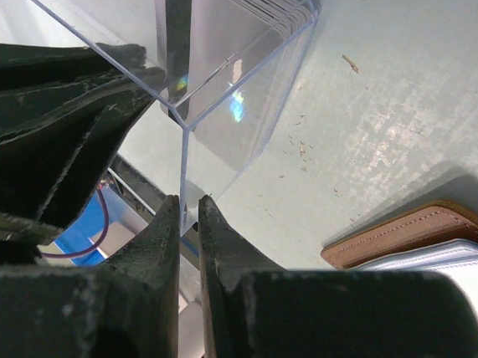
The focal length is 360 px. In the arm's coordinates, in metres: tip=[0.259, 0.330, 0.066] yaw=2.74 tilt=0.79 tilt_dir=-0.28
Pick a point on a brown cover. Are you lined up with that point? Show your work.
Brown cover: pixel (441, 222)
Where the gripper would land if it went straight down: (245, 152)
Gap right in the image ≈ 0.074 m
Gap up in the image ≈ 0.018 m, ignoring height (the point only appears below the landing spot because of the viewpoint)
Image right, in the arm's axes = (cos(yaw), sin(yaw)) = (cos(2.74), sin(2.74)) = (-0.920, 0.391)
Image up, in the arm's axes = (-sin(yaw), cos(yaw)) = (-0.391, -0.920)
Move = gap right · image right + gap up · image up = 0.074 · (-0.920, 0.391) + 0.018 · (-0.391, -0.920) = (-0.075, 0.012) m
Target = tip + move = (0.259, 0.330) + (-0.075, 0.012) = (0.184, 0.342) m
Length of the move = √((-0.075)² + 0.012²) = 0.076 m
Lined up (within 0.02 m)? 0.076 ≥ 0.02, so no
